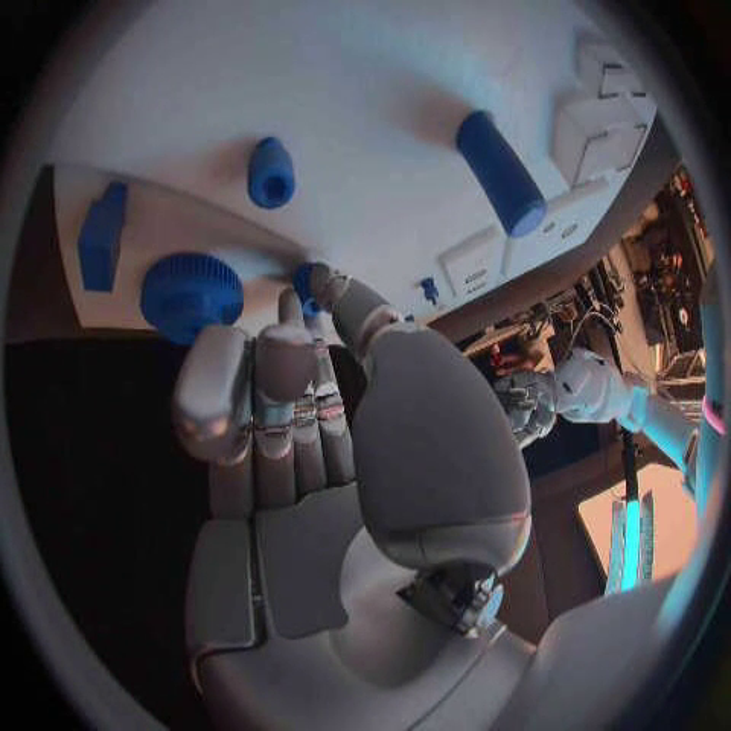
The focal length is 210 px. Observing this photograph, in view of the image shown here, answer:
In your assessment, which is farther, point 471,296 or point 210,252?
point 471,296

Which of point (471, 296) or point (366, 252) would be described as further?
point (471, 296)

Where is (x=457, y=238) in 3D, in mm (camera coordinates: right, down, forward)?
(73, -75, 132)

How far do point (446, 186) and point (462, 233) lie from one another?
59 mm

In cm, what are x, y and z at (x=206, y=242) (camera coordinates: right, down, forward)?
(-7.1, -4.4, 7.2)

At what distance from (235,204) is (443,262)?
15.4 centimetres

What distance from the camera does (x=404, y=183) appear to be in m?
0.075

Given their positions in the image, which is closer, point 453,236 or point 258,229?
point 258,229

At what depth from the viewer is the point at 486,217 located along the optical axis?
115 millimetres

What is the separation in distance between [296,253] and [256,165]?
2.38 inches

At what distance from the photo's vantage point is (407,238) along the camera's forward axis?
0.119 m

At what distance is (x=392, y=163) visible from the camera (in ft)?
0.210

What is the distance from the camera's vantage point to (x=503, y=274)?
0.214 m

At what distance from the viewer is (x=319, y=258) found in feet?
0.368

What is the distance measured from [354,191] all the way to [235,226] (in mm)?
53

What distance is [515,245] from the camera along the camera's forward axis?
6.00 inches

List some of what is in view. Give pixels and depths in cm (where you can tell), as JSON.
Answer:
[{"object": "blue block", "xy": [102, 236]}, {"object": "ridged blue wheel", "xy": [191, 291]}, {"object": "short blue plug", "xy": [270, 172], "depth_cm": 4.0}]

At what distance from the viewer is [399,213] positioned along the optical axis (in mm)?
94
